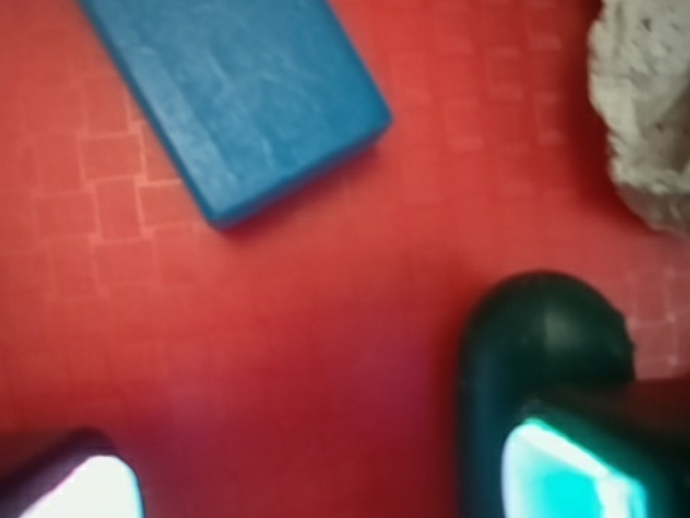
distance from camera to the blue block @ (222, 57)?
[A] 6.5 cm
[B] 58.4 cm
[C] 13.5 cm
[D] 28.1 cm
A

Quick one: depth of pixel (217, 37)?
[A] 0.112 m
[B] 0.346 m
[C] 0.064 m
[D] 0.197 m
C

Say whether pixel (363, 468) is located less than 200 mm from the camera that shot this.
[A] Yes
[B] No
A

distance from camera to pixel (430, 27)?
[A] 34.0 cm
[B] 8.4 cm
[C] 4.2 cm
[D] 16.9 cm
B

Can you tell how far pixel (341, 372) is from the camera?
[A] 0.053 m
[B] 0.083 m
B

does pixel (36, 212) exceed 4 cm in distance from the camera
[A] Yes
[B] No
A

